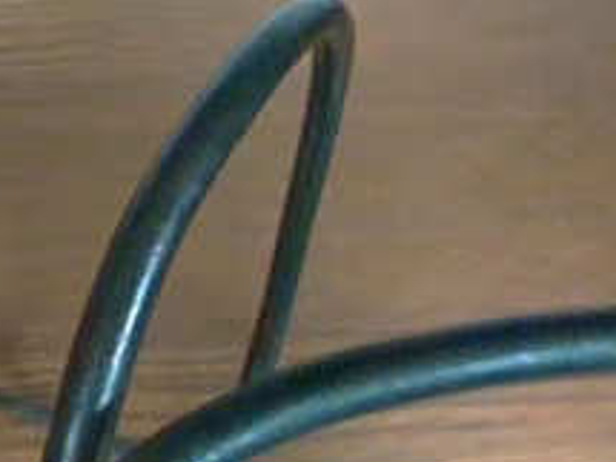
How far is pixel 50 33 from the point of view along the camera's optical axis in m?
0.406

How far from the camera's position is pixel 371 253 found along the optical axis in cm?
41.4

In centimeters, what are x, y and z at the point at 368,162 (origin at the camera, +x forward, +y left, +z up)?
(43.5, -2.4, 3.0)

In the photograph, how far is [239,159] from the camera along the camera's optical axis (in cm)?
41.2

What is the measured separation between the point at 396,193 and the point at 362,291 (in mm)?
52

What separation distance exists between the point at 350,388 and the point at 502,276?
360mm

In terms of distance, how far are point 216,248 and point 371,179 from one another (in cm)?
8.2

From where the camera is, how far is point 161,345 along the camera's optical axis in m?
0.362

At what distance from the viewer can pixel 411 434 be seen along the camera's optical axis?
384 mm

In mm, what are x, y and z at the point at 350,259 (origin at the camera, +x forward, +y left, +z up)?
(409, -16, -12)

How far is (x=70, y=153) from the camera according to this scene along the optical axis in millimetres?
383

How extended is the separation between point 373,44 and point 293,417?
40.3cm

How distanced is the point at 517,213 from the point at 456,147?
1.55 inches

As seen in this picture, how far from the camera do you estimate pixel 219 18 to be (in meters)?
0.442

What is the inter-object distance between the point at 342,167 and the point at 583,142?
125mm

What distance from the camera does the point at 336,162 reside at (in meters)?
0.429

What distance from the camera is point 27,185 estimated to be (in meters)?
0.370

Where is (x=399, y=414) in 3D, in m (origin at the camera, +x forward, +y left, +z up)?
(0.387, -0.034, -0.073)
